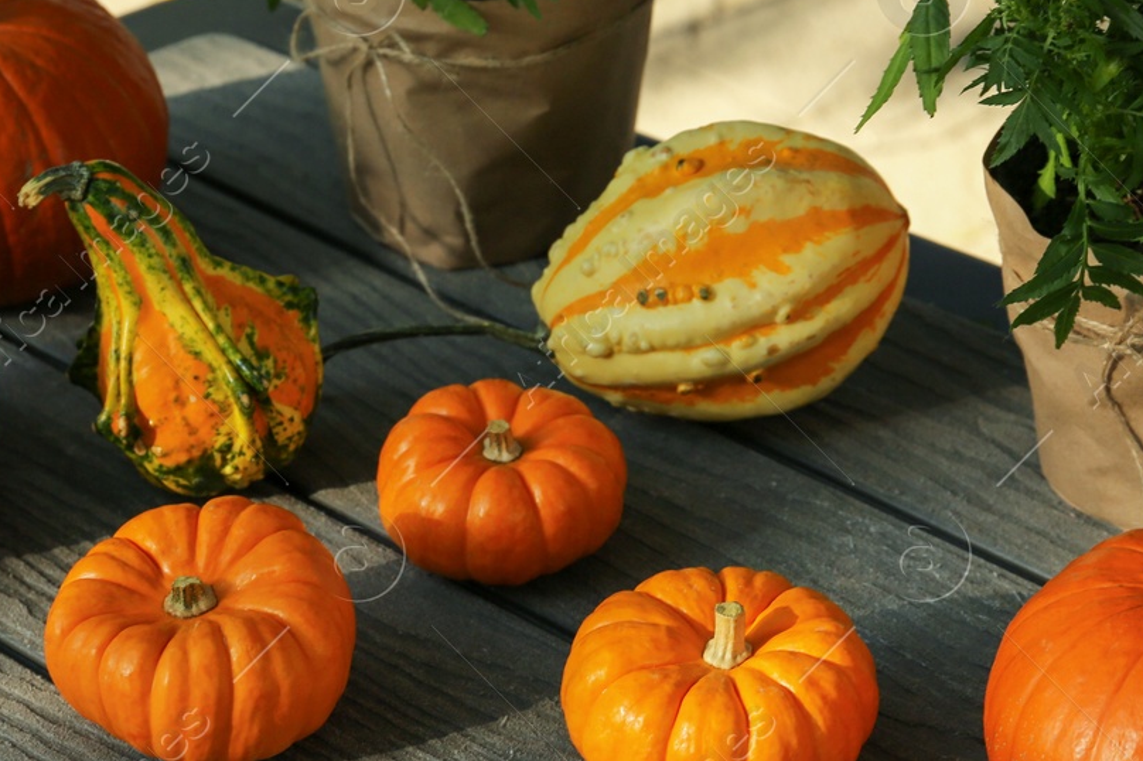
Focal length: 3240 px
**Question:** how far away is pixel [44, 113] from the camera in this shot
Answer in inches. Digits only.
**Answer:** 46.9

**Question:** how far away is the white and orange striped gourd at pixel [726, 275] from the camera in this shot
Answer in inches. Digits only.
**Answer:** 44.3

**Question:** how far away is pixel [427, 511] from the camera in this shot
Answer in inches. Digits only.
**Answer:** 42.6

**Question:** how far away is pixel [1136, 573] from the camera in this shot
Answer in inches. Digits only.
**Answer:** 38.9

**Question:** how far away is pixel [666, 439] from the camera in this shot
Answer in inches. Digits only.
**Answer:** 46.1

